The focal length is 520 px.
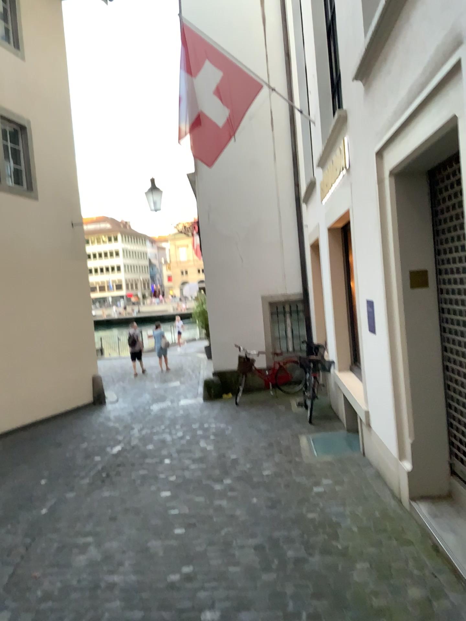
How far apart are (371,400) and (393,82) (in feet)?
7.87

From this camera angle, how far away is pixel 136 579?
10.5 feet

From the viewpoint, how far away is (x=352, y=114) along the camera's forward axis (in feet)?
14.3

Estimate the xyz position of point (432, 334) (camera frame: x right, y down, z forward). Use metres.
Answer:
(1.38, 0.21, 3.58)

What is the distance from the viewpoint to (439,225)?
11.6 ft

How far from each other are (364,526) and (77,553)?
2000 mm

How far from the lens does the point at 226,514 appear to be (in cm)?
400

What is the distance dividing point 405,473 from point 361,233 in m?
1.85

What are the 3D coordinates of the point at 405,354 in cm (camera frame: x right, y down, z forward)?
(125, 36, 375)

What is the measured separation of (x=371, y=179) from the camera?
3.72 metres

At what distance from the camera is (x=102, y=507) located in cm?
429

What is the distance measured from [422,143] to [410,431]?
2.02 meters

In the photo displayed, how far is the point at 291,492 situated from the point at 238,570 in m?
1.35

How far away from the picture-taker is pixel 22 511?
4305 millimetres

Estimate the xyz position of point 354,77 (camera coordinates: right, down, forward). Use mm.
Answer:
(937, -1732, 3982)

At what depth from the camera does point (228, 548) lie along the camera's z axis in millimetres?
3453

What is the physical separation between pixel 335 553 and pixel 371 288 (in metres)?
1.89

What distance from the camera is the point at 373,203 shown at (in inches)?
146
